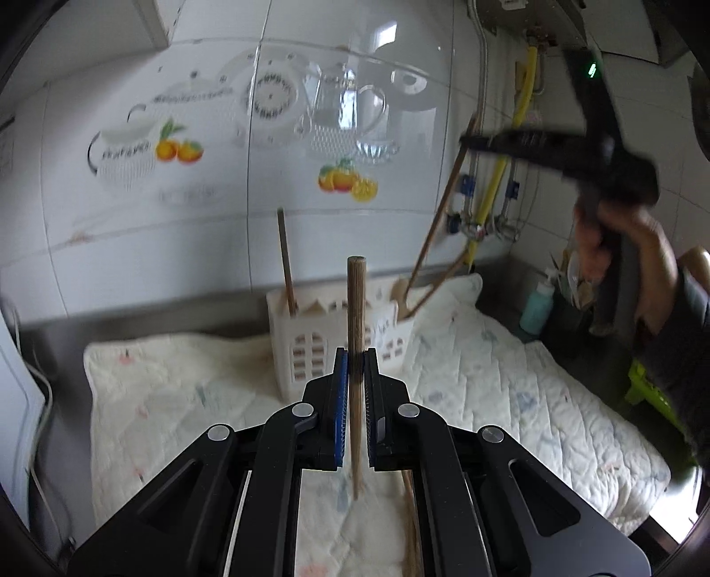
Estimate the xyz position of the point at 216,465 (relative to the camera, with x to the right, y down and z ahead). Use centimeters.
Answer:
(-3.7, 4.7, 5.3)

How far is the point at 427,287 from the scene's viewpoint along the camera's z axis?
0.510 meters

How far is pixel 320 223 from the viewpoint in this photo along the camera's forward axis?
0.394 meters

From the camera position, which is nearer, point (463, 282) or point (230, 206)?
point (230, 206)

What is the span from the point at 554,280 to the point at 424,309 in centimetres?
32.7

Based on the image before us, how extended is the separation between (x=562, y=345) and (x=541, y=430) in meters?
0.281

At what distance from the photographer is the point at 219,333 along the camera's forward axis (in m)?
0.361

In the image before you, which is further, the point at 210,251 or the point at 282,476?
the point at 210,251

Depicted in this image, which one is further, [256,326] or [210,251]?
[256,326]

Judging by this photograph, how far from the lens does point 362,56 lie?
0.970 ft

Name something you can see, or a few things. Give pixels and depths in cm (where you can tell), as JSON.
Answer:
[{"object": "wooden chopstick", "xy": [356, 310], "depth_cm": 11.4}, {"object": "white holder", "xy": [342, 341]}, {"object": "quilted mat", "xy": [510, 391], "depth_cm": 37.7}]

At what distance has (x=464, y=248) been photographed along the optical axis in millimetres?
571

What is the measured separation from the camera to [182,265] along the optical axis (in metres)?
0.319

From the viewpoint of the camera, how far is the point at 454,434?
72 mm

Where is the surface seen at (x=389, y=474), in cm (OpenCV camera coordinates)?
(3.6, 21.1, 25.5)

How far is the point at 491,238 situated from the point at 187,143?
25.13 inches

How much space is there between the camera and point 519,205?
1.995ft

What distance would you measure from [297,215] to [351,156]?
0.118 metres
